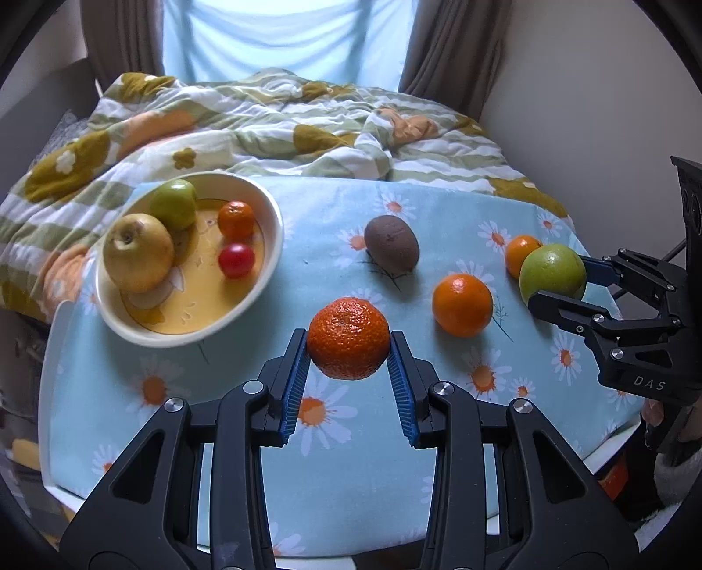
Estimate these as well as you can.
Out of the yellow apple at (138, 252) and the bumpy mandarin at (348, 338), which is closer in?
Pretty sure it's the bumpy mandarin.
Depth reading at the green apple at (174, 204)? Use cm.
21.5 centimeters or so.
What's the minimum gripper opening that fits around the bumpy mandarin at (348, 338)? Use cm.
About 3.5 centimeters, judging by the image.
Between the light blue daisy cloth at (351, 461) and the red tomato at (237, 260), what's closest to the camera?
The closer one is the light blue daisy cloth.
Set the gripper width for the brown kiwi at (392, 244): how wide is it? Use cm.
I'd put it at 4.7 centimeters.
Tell me: the rumpled flowered quilt at (285, 127) or the brown kiwi at (392, 244), which is nearer the camera?
Looks like the brown kiwi.
